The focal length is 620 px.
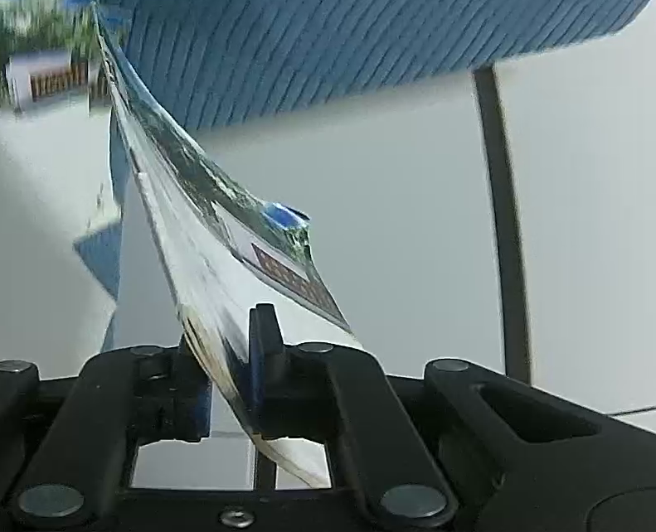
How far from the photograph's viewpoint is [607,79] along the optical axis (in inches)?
23.82

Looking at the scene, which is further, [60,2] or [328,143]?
[328,143]

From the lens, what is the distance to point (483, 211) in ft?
1.965

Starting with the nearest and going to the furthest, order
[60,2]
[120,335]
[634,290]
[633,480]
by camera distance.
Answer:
[633,480] → [60,2] → [634,290] → [120,335]

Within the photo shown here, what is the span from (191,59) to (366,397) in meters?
0.451

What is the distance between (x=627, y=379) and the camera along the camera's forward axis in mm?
536

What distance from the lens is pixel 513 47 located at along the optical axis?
524 millimetres

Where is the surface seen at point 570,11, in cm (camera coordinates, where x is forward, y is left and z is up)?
(48.6, -22.1, 21.3)

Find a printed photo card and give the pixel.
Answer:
(206, 222)

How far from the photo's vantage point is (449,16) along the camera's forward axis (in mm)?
471

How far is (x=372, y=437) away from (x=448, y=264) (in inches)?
20.69

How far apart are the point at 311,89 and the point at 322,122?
11.6cm

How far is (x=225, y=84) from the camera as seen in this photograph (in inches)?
20.25

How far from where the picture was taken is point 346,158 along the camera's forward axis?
63.5 cm

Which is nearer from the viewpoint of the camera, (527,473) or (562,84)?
(527,473)

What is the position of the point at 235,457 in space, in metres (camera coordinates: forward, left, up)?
(0.587, 0.085, -0.189)

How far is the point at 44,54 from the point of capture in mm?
421

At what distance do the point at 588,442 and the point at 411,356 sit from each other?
0.510m
